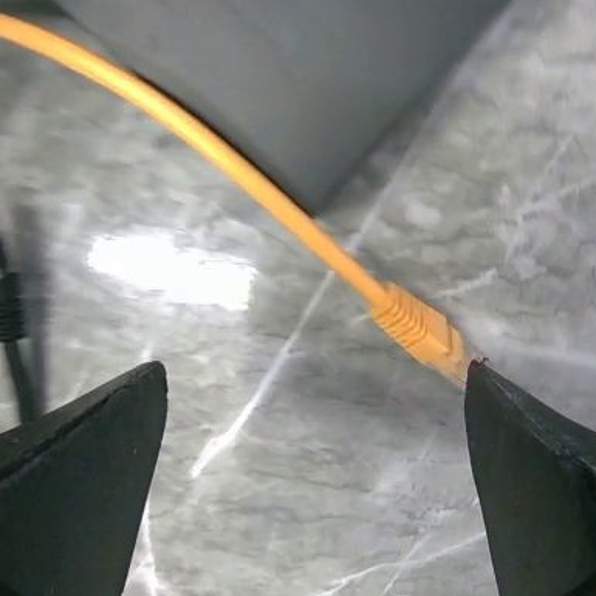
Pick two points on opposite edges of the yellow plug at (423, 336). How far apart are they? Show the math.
True span ≈ 1.4 cm
Endpoints: (412, 354), (439, 313)
Apparent span = √((439 - 412)² + (354 - 313)²) = 49 px
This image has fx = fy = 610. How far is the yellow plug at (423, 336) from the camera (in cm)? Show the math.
Depth = focal length × true span / apparent span = 610 × 1.4 / 49 = 17.4 cm
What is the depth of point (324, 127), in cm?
14.9
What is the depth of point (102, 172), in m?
0.184
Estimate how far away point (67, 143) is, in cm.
18.3
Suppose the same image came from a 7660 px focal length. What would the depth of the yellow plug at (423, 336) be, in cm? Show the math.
Depth = focal length × true span / apparent span = 7660 × 1.4 / 49 = 218.9 cm
